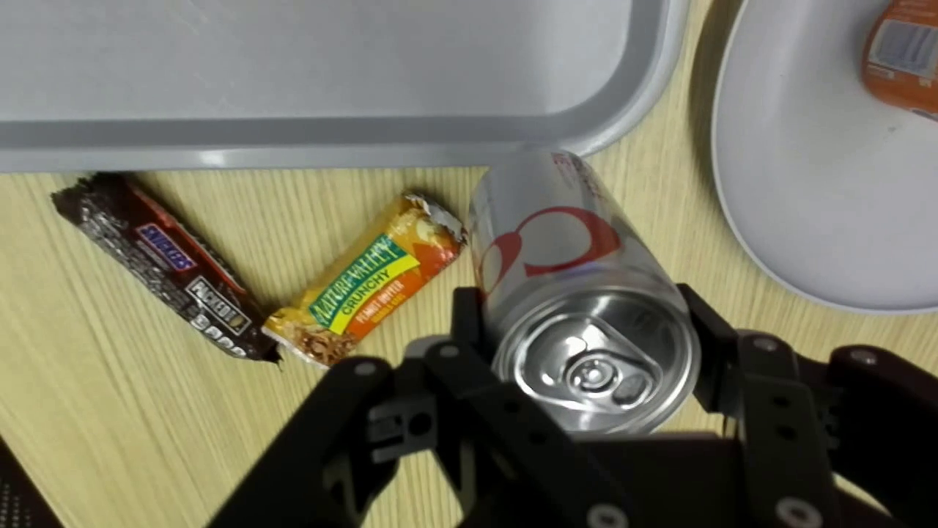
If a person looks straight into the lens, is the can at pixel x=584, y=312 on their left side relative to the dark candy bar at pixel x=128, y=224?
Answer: yes
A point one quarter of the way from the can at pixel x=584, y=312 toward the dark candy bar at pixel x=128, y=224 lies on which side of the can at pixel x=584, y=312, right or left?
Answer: left
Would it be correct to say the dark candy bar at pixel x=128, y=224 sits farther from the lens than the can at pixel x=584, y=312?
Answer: yes
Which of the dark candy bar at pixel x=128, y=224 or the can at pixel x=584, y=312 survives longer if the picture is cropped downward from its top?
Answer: the can
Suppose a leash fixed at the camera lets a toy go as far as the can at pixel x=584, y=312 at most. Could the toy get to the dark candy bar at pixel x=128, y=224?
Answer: no
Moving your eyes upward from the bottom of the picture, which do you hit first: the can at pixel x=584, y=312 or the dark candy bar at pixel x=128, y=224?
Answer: the can
